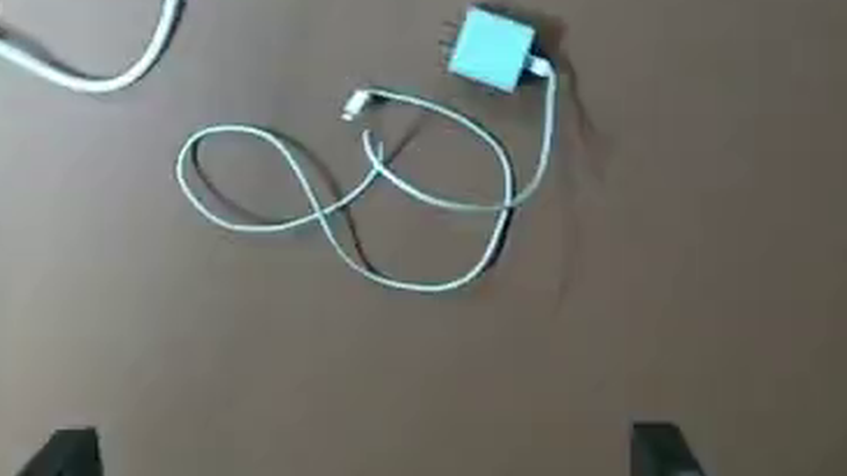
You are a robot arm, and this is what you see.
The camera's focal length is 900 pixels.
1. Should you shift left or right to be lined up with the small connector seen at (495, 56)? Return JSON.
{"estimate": "right"}
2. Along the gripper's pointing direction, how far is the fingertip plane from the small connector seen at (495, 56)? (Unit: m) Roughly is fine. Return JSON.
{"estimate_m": 0.41}
